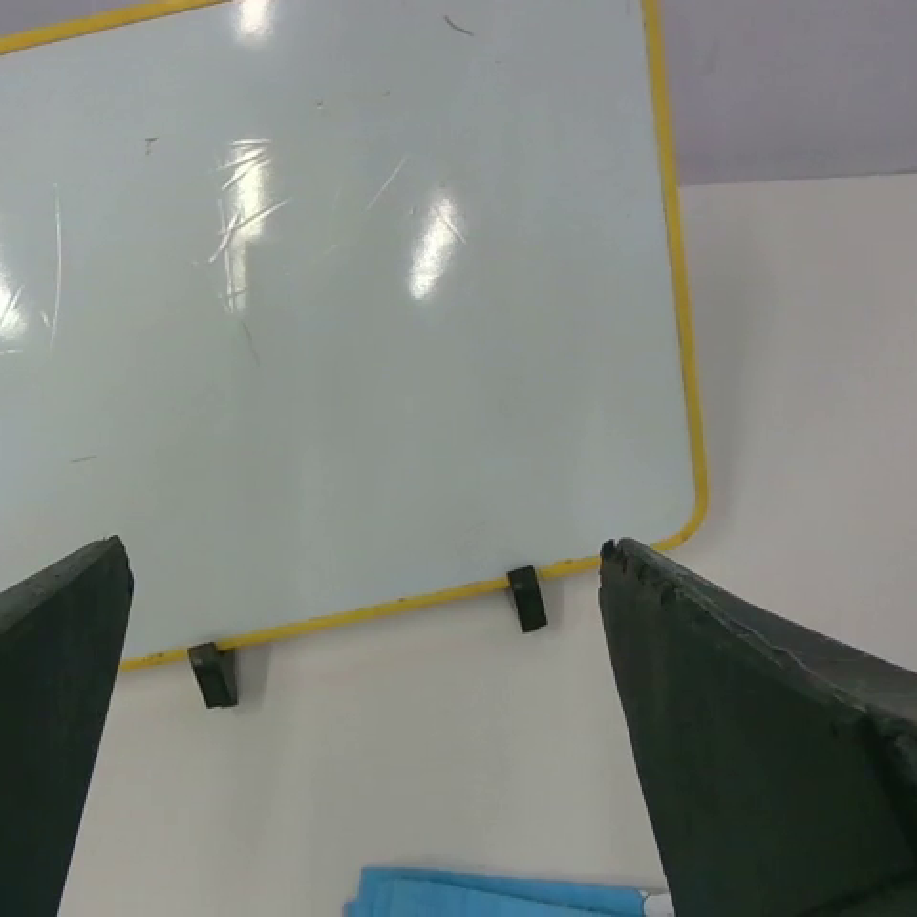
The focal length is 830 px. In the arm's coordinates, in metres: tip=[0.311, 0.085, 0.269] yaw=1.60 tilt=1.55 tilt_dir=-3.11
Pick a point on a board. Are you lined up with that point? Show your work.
Board: pixel (258, 243)
Going straight down, the gripper lands at: (455, 867)
Gap right in the picture ≈ -0.058 m
Gap up in the picture ≈ 0.207 m
Picture right, in the arm's axes = (cos(yaw), sin(yaw)) = (cos(1.60), sin(1.60)) = (-0.029, 1.000)
Picture up, in the arm's axes = (-sin(yaw), cos(yaw)) = (-1.000, -0.029)
Move = gap right * picture right + gap up * picture up = -0.058 * (-0.029, 1.000) + 0.207 * (-1.000, -0.029) = (-0.205, -0.064) m
New position = tip + move = (0.311, 0.085) + (-0.205, -0.064) = (0.106, 0.021) m
Distance to move = sqrt((-0.205)^2 + (-0.064)^2) = 0.215 m
Lined up (within 0.02 m)? 0.215 >= 0.02, so no
